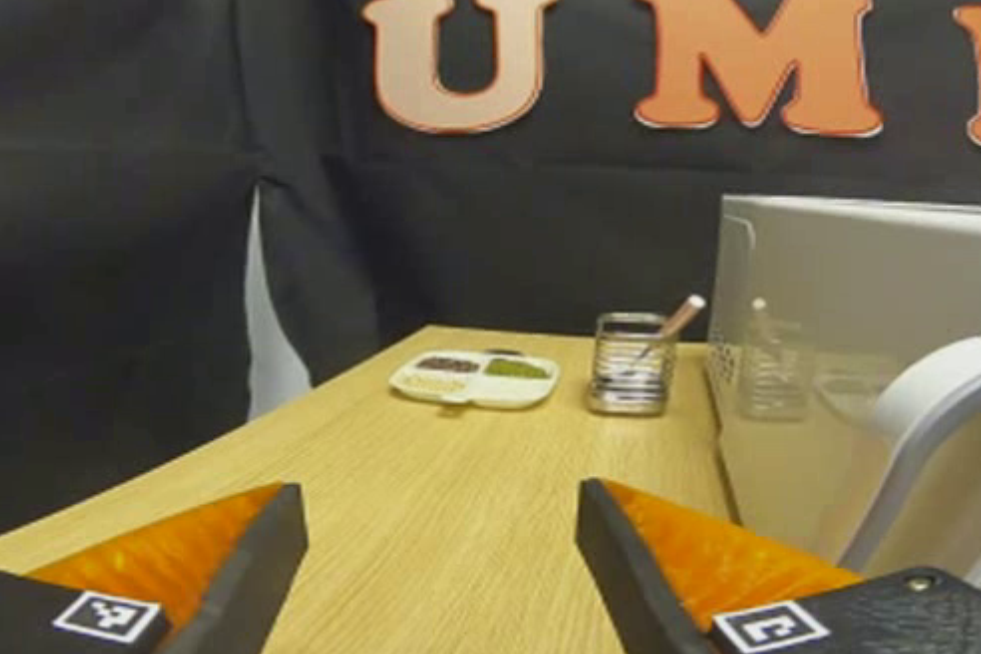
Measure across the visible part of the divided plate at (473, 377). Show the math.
True size ≈ 18.5 cm
Edges: (389, 377), (557, 382)
Apparent size = sqrt((557 - 389)^2 + (382 - 377)^2) = 168 px
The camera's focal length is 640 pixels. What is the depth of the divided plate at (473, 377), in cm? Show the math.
Depth = focal length * true size / apparent size = 640 * 18.5 / 168 = 70.5 cm
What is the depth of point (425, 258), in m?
1.076
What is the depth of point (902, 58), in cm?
74.5
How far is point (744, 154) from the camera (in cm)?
86.7
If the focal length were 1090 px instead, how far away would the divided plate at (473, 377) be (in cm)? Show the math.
Depth = focal length * true size / apparent size = 1090 * 18.5 / 168 = 120.0 cm
